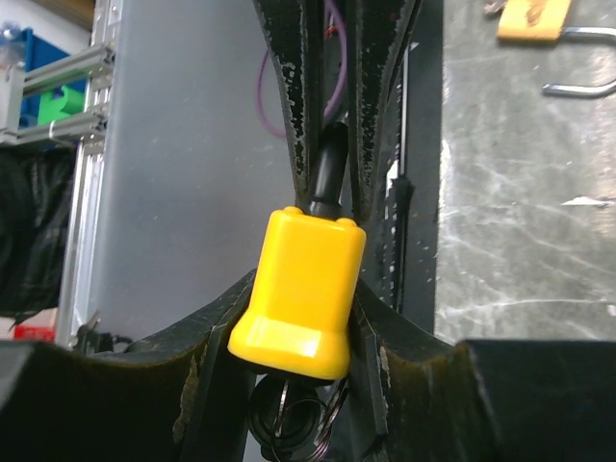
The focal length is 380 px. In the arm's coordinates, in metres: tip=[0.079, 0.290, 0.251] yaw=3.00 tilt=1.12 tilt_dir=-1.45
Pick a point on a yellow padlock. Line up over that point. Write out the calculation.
Yellow padlock: at (292, 327)
Where the gripper would land: (432, 288)
Gap right in the picture ≈ 0.030 m (as if seen from straight overhead; perspective puts the point's pixel left of the landing spot)
Gap up in the picture ≈ -0.015 m
Picture right, in the arm's axes = (cos(yaw), sin(yaw)) = (cos(3.00), sin(3.00)) = (-0.990, 0.141)
Picture up, in the arm's axes = (-sin(yaw), cos(yaw)) = (-0.141, -0.990)
Move = gap right * picture right + gap up * picture up = 0.030 * (-0.990, 0.141) + (-0.015) * (-0.141, -0.990) = (-0.028, 0.019) m
New position = tip + move = (0.079, 0.290) + (-0.028, 0.019) = (0.051, 0.309) m
Distance to move = sqrt((-0.028)^2 + 0.019^2) = 0.034 m
Lined up before the move (within 0.02 m)? 0.034 >= 0.02, so no
